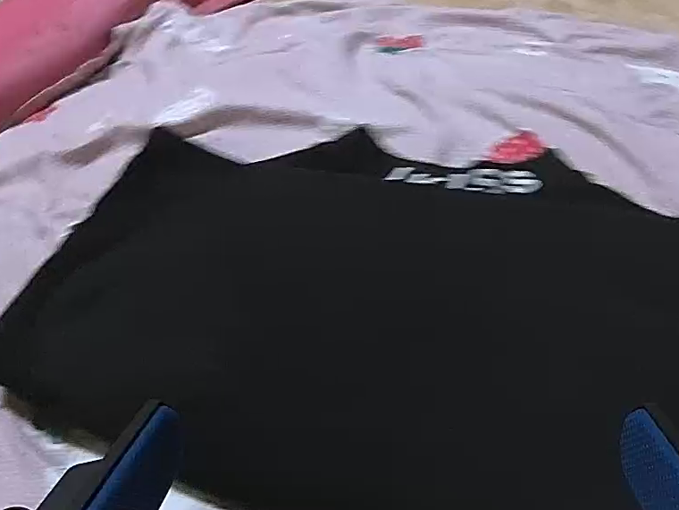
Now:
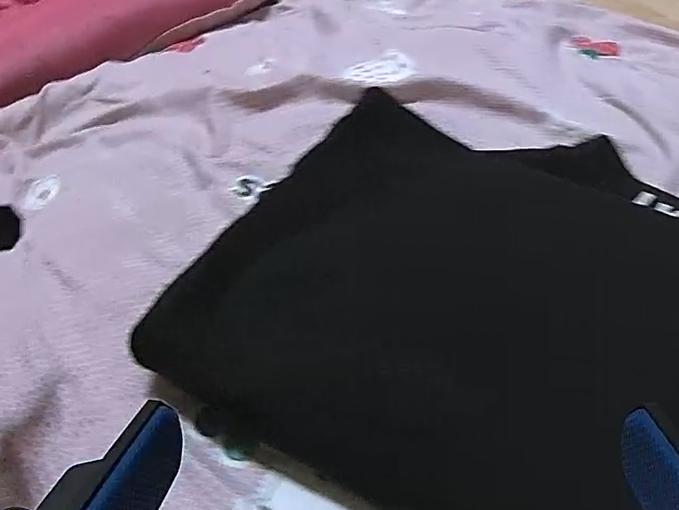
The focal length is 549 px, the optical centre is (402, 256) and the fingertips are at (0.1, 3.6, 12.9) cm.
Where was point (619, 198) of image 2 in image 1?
[374, 178]
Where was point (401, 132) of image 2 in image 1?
[180, 161]
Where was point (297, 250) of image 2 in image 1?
[92, 274]
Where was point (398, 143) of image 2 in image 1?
[177, 171]
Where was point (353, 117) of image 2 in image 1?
[141, 156]
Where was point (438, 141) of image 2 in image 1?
[211, 163]
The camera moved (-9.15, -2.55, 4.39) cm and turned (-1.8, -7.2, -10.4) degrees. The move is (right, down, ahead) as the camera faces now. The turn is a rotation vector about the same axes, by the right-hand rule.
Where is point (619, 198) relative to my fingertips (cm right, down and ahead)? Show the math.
Match in image 1: (374, 178)
Lens distortion: too large to triangulate
Depth by eye ≈ 30.1 cm
Right of the camera ≈ 12.7 cm
Down from the camera ≈ -3.4 cm
From the fingertips = (right, down, depth) - fingertips = (12.7, -3.4, 30.1) - (0.1, 3.6, 12.9) = (12.6, -7.0, 17.2) cm
Would closing now pinch that exact spot? no
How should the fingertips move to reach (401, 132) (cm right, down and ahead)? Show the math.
Match in image 1: (180, 161)
Lens distortion: too large to triangulate
Depth by eye ≈ 32.4 cm
Right of the camera = (x - centre x) × depth / focal length = (401 - 402) × 32.4 / 549 = -0.1 cm
Down from the camera = (y - centre y) × depth / focal length = (132 - 256) × 32.4 / 549 = -7.3 cm
From the fingertips = (right, down, depth) - fingertips = (-0.1, -7.3, 32.4) - (0.1, 3.6, 12.9) = (-0.2, -10.9, 19.5) cm
Would closing now pinch that exact spot? no
